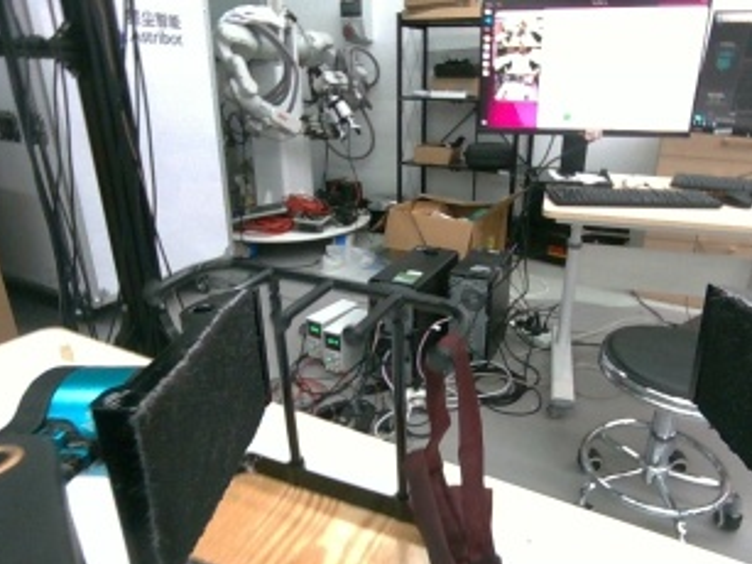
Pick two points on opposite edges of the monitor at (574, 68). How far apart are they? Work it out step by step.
Actual span: about 58.8 cm
Edge pixels: (481, 68), (696, 68)
Apparent span = 696 - 481 = 215 px
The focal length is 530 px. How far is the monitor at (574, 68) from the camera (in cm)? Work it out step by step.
Distance = focal length * actual span / apparent span = 530 * 58.8 / 215 = 144.9 cm
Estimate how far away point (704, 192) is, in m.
1.447
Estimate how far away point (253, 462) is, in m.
0.418
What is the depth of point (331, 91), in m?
2.967
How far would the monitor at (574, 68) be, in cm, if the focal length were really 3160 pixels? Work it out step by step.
Distance = focal length * actual span / apparent span = 3160 * 58.8 / 215 = 864.2 cm
